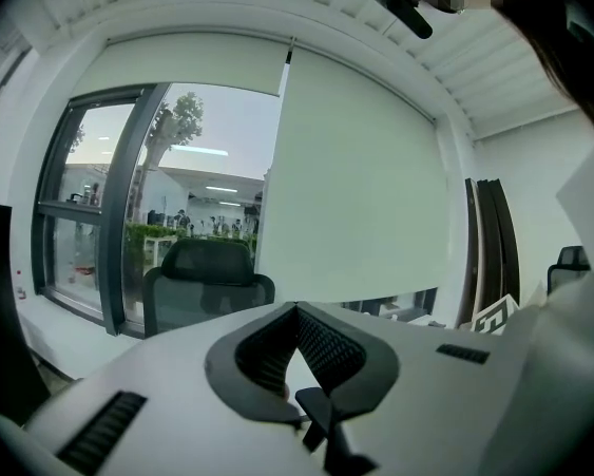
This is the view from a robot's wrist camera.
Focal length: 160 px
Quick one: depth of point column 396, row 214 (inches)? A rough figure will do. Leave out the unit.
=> 39
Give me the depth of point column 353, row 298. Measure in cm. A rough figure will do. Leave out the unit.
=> 89
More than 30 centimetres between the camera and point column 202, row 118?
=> Yep
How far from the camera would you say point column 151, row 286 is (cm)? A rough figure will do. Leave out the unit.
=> 47
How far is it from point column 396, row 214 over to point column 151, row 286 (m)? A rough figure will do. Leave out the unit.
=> 1.38
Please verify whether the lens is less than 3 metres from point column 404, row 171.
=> Yep
